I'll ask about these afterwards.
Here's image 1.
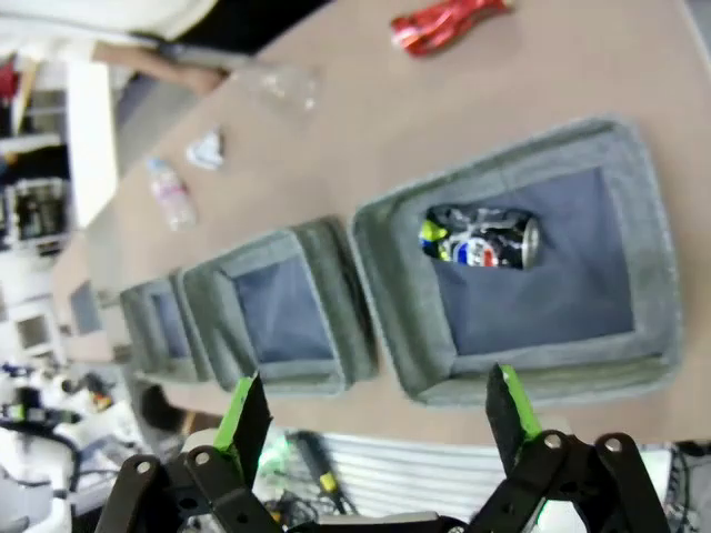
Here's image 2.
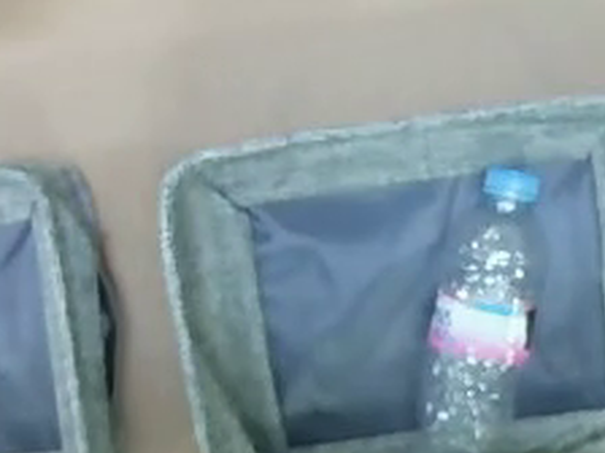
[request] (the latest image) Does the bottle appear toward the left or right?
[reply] right
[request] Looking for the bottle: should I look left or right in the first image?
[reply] left
